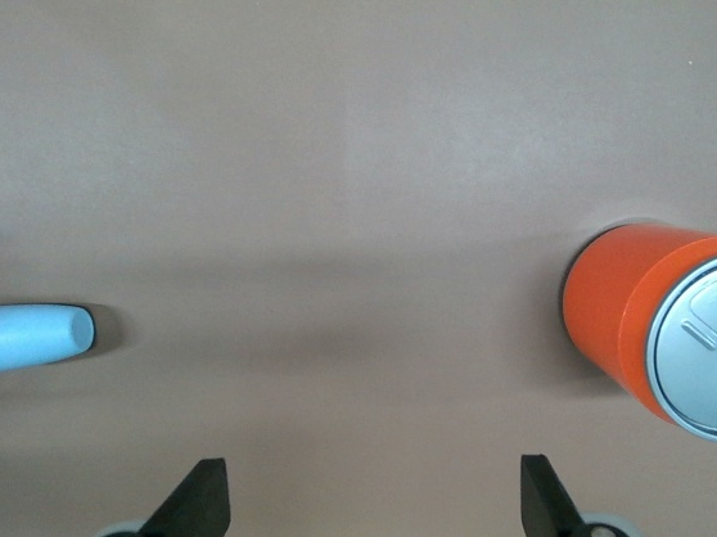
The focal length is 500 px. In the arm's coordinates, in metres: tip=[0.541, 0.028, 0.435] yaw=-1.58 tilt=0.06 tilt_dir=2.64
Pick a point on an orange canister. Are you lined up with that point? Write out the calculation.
Orange canister: at (695, 338)
Going straight down, the gripper lands at: (405, 270)
Gap right in the picture ≈ 0.242 m
Gap up in the picture ≈ -0.030 m
Picture right, in the arm's axes = (cos(yaw), sin(yaw)) = (cos(-1.58), sin(-1.58)) = (-0.009, -1.000)
Picture up, in the arm's axes = (-sin(yaw), cos(yaw)) = (1.000, -0.009)
Move = gap right · picture right + gap up · picture up = 0.242 · (-0.009, -1.000) + (-0.030) · (1.000, -0.009) = (-0.032, -0.242) m
New position = tip + move = (0.541, 0.028) + (-0.032, -0.242) = (0.509, -0.214) m
Length of the move = √((-0.032)² + (-0.242)²) = 0.244 m
Lined up (within 0.02 m)? 0.244 ≥ 0.02, so no
